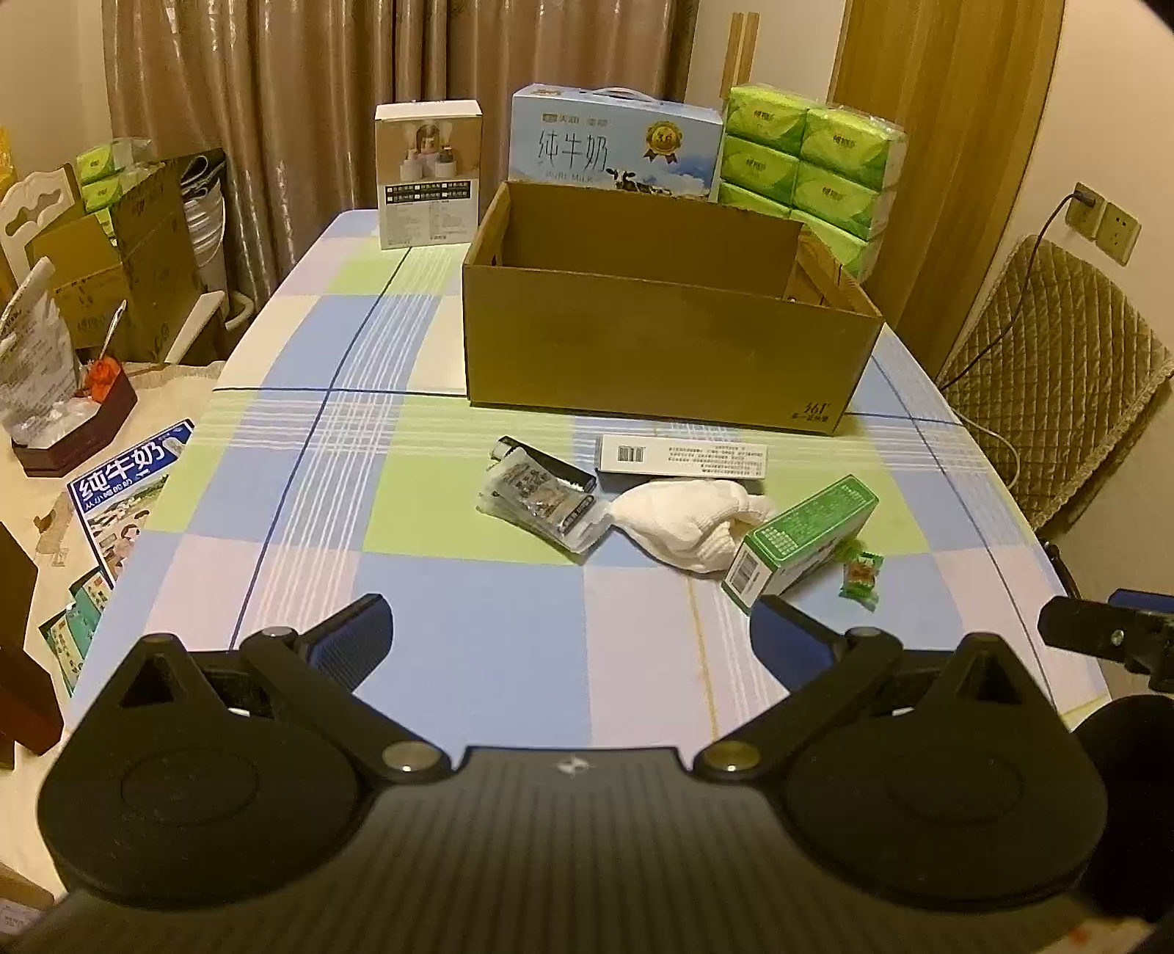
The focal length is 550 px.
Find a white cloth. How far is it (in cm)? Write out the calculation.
Pixel: (690, 525)
Edges: (694, 480), (694, 571)
Span in the image = 571 - 480 = 91 px
Physical span: about 6.0 cm
Distance from the camera = focal length * physical span / span in the image = 550 * 6.0 / 91 = 36.3 cm
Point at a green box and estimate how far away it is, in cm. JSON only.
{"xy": [780, 551], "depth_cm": 30.4}
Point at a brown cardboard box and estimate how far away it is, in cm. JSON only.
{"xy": [621, 303], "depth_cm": 38.5}
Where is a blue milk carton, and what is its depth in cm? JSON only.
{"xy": [613, 137], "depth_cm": 61.2}
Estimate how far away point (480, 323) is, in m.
0.402
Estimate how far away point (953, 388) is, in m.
0.925
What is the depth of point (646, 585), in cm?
34.9
